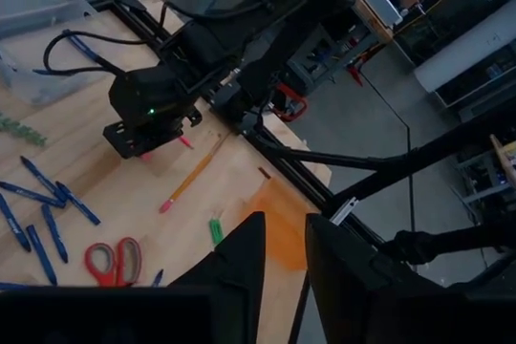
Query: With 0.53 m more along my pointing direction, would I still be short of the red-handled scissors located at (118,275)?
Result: No
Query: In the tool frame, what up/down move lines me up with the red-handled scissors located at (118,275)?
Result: Down by 23.6 cm
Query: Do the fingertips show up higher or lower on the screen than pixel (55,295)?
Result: Higher
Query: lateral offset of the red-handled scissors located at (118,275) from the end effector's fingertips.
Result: Left by 21.7 cm
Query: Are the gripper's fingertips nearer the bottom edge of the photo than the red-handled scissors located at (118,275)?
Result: No
